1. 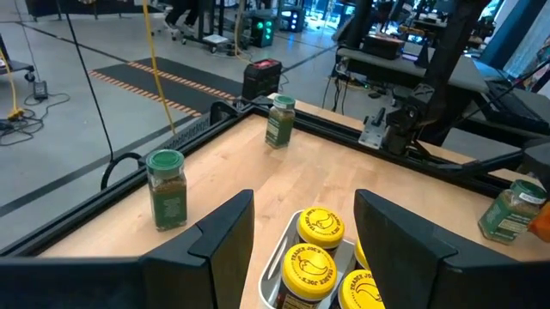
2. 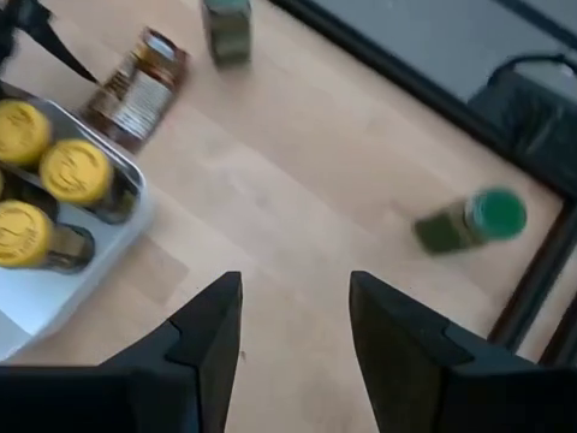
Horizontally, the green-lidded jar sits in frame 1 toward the left.
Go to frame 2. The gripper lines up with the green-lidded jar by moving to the right.
